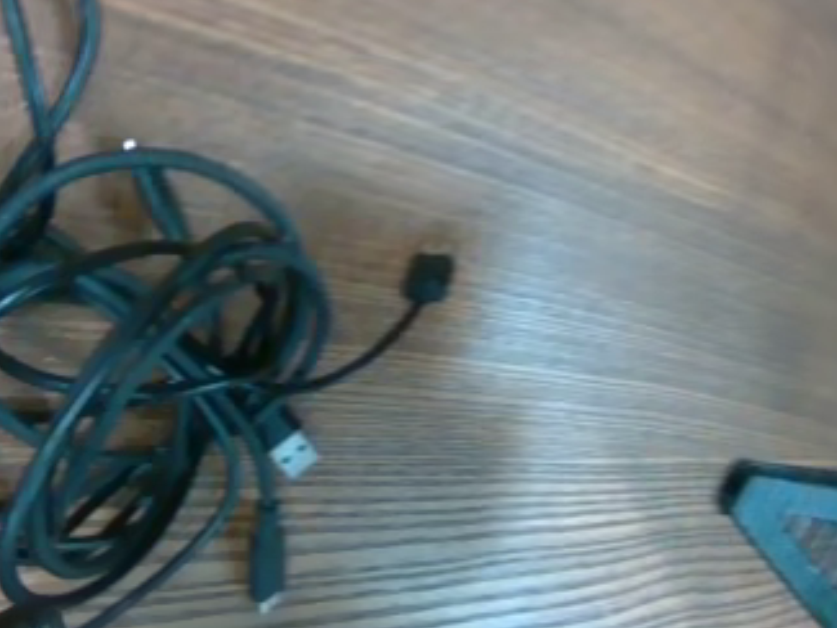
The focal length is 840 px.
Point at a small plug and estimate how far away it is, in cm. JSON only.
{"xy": [266, 562], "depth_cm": 25.8}
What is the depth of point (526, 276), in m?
0.312
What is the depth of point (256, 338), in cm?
23.5
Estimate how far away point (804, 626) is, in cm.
52.2
